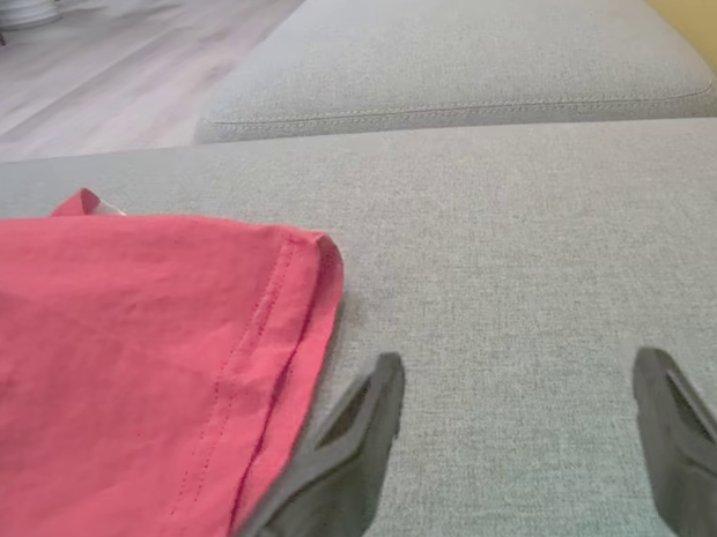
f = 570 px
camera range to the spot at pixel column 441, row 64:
58.7 cm
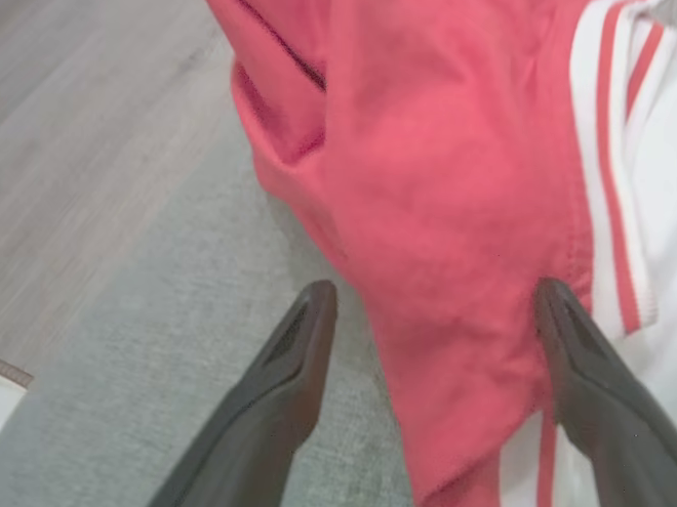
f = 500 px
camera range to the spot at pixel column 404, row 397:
11.4 cm
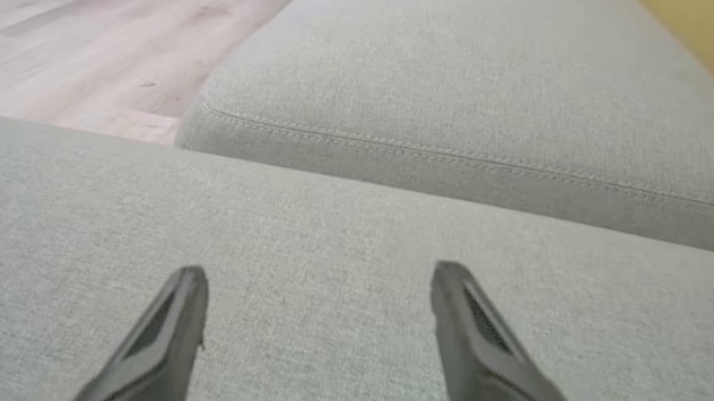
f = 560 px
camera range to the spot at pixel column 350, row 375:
18.7 cm
